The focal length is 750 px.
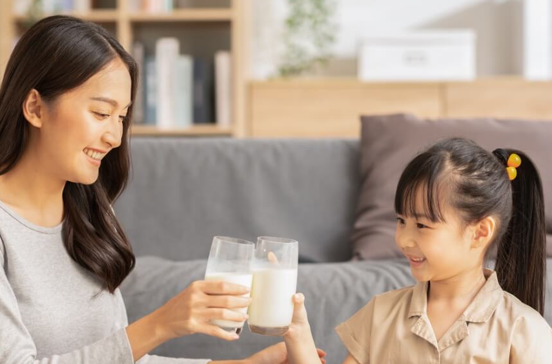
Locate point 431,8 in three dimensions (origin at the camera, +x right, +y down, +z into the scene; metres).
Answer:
(0.76, -0.85, 3.73)

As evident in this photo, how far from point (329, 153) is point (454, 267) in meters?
1.14

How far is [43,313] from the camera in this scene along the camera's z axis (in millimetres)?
1170

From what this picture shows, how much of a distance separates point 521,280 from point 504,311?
0.36 feet

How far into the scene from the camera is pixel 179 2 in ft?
12.2

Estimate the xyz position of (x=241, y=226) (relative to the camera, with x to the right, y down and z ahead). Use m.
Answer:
(-0.10, 0.13, 2.23)

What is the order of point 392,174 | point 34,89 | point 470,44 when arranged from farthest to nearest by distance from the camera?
1. point 470,44
2. point 392,174
3. point 34,89

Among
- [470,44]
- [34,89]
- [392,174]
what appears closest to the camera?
[34,89]

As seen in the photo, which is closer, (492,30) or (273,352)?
(273,352)

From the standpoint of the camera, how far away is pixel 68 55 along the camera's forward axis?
1.15 metres

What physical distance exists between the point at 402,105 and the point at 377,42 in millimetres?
299

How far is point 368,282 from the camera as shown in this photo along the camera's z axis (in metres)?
1.81

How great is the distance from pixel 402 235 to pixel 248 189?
1.09 m

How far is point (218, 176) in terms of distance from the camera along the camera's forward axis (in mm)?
2266

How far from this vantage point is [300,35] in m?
3.70

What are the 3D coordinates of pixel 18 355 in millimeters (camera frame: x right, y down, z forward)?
(-348, 235, 1002)

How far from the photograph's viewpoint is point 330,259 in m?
2.22

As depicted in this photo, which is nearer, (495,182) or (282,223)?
(495,182)

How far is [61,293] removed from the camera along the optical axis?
1.22 metres

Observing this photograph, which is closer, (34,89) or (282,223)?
(34,89)

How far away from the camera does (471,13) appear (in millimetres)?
3718

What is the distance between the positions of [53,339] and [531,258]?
0.80 m

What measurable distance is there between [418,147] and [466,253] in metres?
1.00
